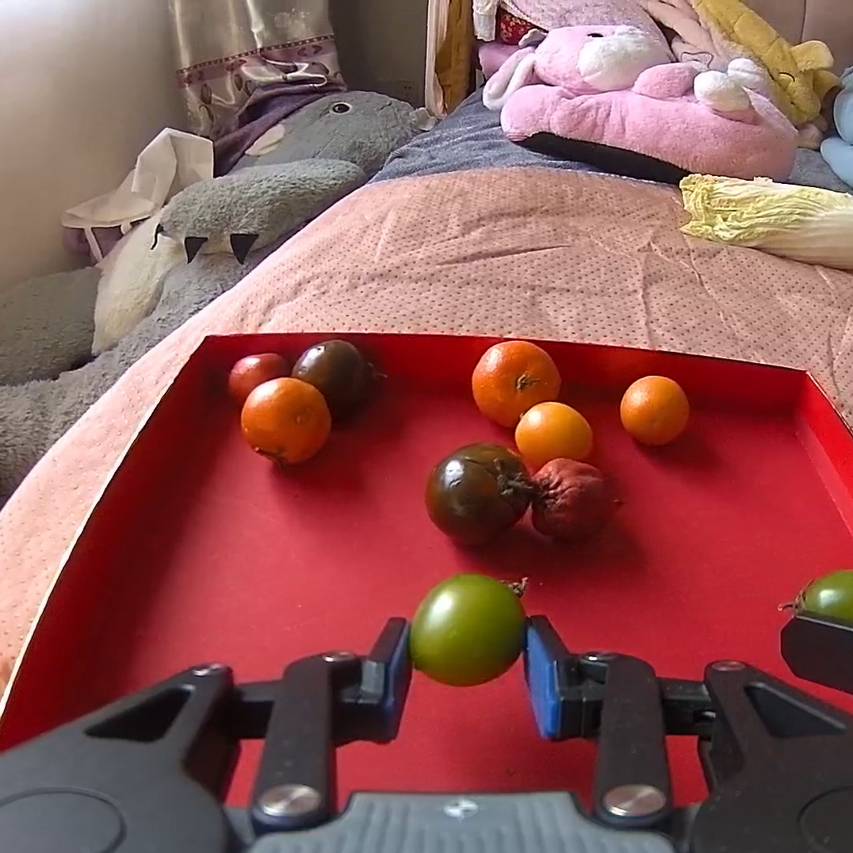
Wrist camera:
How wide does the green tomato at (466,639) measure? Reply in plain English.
I'd put it at 2.9 cm.
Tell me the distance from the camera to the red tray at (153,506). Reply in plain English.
It's roughly 22.7 cm from the lens.
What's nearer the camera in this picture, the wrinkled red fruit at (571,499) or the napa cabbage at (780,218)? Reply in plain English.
The wrinkled red fruit is closest.
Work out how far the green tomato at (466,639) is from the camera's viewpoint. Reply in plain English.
Close to 14.1 cm.
